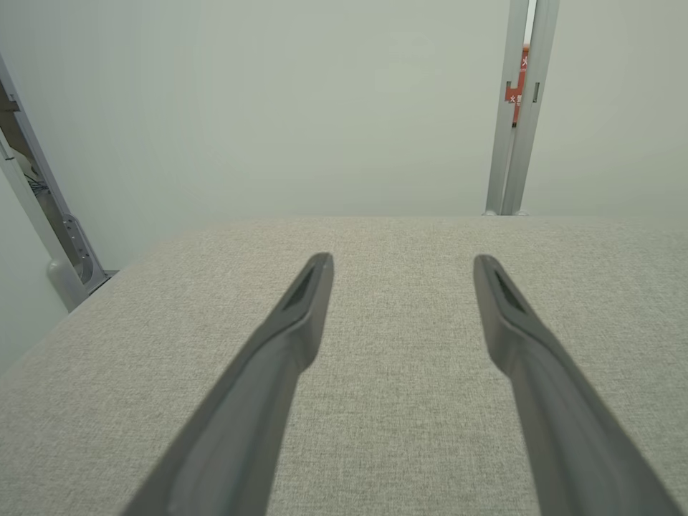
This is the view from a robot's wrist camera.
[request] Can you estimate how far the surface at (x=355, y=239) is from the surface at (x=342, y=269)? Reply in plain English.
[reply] The real-world distance between the surface at (x=342, y=269) and the surface at (x=355, y=239) is approximately 7 cm.
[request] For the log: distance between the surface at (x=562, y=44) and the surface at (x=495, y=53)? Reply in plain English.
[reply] A straight line from the surface at (x=562, y=44) to the surface at (x=495, y=53) would be 12 cm long.
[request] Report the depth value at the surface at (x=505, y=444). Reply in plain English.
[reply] In this image, the depth of the surface at (x=505, y=444) is roughly 19 cm.
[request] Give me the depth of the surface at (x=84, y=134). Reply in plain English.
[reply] From the lens, the surface at (x=84, y=134) is about 78 cm away.
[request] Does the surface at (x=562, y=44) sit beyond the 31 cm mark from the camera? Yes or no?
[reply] Yes
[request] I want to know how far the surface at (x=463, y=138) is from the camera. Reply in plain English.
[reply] Looking through the camera, the surface at (x=463, y=138) is about 66 cm away.
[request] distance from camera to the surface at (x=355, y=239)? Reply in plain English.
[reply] Seen from the camera, the surface at (x=355, y=239) lies at a depth of 41 cm.
